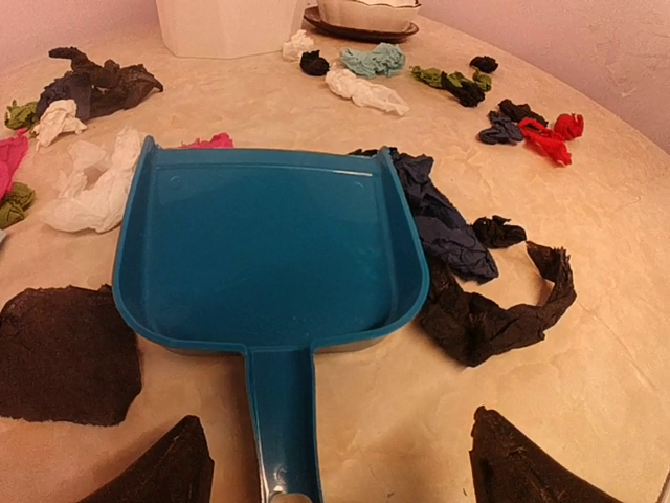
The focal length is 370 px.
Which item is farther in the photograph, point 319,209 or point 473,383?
point 319,209

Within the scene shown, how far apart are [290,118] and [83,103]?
0.16m

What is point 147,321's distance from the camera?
12.2 cm

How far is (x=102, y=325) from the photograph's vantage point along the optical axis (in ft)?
0.39

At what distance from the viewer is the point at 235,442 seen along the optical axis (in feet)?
0.35

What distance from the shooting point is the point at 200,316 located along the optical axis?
0.429 feet

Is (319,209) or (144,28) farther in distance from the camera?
(144,28)

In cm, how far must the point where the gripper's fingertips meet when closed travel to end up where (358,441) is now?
2.3

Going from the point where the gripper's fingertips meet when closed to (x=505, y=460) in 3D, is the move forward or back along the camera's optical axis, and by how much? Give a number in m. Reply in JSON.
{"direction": "back", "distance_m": 0.021}

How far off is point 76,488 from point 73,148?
16.7cm

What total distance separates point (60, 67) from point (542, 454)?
52.9cm

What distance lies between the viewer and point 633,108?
1.394ft

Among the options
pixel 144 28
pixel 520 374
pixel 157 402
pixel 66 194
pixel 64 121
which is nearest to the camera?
pixel 157 402

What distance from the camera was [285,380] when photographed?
0.11 m

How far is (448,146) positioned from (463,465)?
0.680 ft

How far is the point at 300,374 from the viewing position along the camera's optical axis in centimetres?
11.1

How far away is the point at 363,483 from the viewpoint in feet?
0.34

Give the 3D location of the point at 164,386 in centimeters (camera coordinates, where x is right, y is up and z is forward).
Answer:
(-6.1, -4.8, 11.7)

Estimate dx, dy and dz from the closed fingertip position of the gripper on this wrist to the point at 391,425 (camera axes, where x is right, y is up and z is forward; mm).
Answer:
(18, -9, 23)

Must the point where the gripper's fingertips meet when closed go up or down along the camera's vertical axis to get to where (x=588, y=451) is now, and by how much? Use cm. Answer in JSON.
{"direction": "down", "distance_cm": 3.0}

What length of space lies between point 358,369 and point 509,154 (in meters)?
0.21

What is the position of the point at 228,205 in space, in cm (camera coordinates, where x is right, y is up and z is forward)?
(-4.7, 2.0, 15.9)

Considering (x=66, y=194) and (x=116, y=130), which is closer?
(x=66, y=194)

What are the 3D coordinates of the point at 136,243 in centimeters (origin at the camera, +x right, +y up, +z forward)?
(-7.9, 0.3, 13.2)

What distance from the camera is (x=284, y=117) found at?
0.814ft

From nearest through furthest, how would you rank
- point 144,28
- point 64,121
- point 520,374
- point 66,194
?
point 520,374, point 66,194, point 64,121, point 144,28

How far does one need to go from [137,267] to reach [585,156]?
1.170 feet
